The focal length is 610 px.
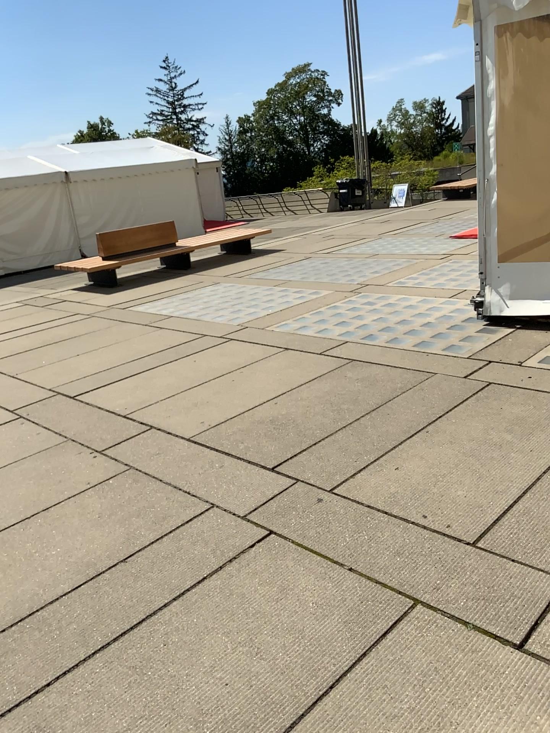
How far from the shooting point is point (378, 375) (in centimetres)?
448

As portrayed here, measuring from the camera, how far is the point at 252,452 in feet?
11.4

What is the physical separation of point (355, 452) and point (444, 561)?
40.3 inches

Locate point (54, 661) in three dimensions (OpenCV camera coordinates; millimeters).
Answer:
(-757, 1046, 2115)

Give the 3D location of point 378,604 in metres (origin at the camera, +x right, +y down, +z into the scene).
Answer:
(0.37, 0.88, 2.20)

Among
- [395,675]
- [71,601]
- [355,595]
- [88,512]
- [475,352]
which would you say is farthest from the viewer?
[475,352]

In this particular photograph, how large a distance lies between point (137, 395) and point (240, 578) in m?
2.51

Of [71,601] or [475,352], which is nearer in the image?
[71,601]

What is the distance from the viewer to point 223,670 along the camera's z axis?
6.53ft

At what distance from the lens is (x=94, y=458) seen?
146 inches

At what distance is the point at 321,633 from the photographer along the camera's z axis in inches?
82.7

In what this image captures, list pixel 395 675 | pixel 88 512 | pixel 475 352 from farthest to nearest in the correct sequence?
pixel 475 352
pixel 88 512
pixel 395 675

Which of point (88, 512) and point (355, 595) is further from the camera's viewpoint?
point (88, 512)

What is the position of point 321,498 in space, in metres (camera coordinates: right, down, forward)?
(0.23, 0.67, 2.94)

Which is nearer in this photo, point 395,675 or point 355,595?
point 395,675

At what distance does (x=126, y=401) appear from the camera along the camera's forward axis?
15.1 ft

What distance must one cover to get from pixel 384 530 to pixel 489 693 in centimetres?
88

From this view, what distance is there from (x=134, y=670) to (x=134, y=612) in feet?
0.96

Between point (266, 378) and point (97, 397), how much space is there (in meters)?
1.32

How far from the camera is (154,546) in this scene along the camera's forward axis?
2715mm

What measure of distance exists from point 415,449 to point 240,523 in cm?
107

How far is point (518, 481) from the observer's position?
9.36 feet

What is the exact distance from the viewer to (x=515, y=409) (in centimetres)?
361
